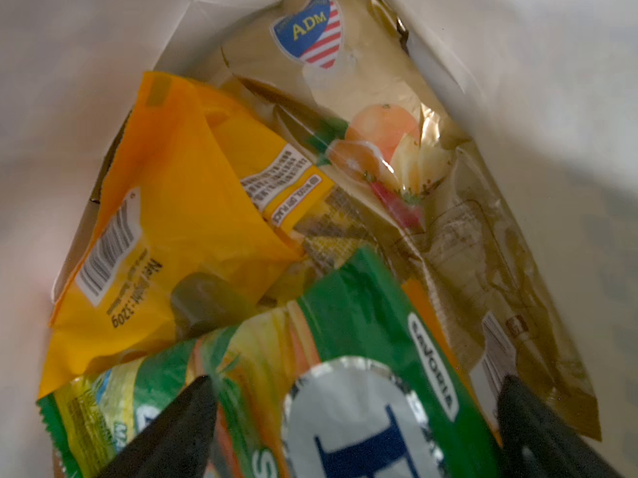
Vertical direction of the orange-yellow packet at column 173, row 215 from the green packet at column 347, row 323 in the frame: up
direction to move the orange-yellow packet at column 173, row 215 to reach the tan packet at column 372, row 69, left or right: right
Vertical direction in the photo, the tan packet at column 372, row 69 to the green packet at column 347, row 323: down.
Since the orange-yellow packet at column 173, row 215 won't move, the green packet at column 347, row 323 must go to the left in the image to meet it.
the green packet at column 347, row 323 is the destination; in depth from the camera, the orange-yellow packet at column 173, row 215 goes closer
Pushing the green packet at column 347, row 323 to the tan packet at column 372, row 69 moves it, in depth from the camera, farther
